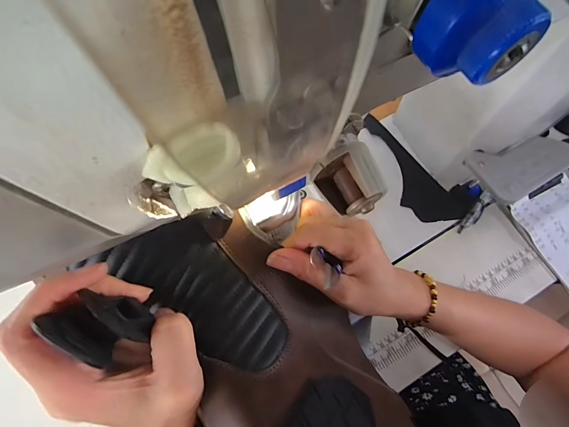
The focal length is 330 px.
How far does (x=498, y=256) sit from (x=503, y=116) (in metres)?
0.191

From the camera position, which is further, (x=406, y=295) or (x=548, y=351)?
(x=548, y=351)

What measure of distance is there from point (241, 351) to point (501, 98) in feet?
0.990

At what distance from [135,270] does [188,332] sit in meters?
0.079

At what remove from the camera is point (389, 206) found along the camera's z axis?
435 mm

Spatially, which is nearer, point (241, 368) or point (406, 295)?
point (241, 368)

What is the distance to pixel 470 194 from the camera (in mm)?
429

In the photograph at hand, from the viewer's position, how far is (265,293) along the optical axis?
236 mm

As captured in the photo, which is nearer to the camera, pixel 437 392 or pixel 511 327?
pixel 511 327

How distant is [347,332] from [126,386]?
0.176 m

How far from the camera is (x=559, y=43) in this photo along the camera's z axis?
0.712 feet

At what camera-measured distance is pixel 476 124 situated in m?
0.326

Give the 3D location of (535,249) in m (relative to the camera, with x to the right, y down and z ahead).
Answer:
(0.318, 0.045, 0.386)

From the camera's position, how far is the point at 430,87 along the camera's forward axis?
13.97 inches

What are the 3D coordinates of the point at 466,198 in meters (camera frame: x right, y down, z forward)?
(0.250, -0.021, 0.429)

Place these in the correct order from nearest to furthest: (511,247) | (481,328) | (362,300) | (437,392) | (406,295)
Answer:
1. (362,300)
2. (406,295)
3. (481,328)
4. (511,247)
5. (437,392)

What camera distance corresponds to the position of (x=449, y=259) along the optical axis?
40.1 cm

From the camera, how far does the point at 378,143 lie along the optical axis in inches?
18.01

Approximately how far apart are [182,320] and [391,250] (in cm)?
31.1

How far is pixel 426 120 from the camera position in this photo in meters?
0.392

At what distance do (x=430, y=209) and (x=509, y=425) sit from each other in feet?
1.170

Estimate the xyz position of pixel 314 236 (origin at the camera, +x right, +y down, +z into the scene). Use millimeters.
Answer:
(22, 16, 231)

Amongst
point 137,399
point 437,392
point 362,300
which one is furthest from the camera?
point 437,392
